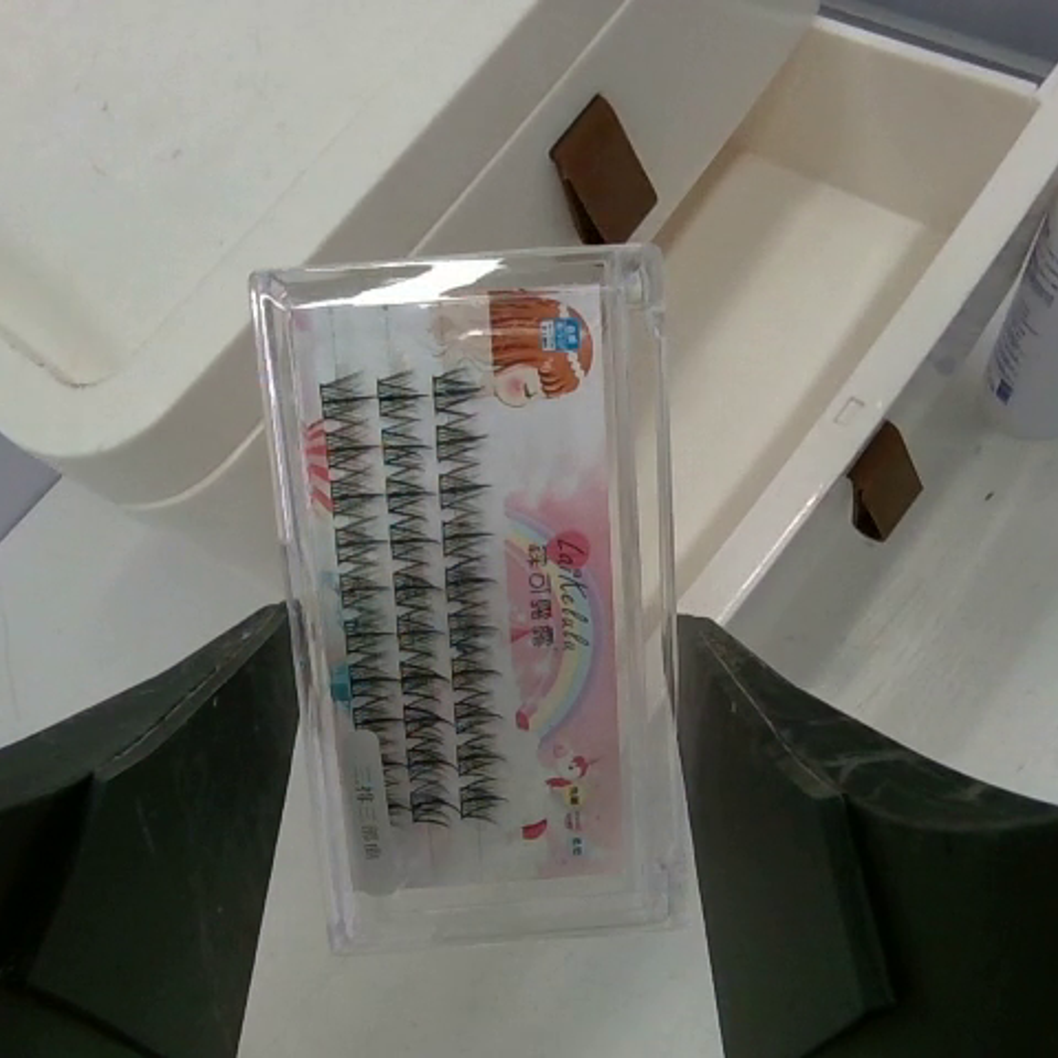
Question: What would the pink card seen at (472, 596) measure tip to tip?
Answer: 112 mm

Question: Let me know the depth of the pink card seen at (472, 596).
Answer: 142 mm

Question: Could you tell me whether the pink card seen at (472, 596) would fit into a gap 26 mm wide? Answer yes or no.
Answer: no

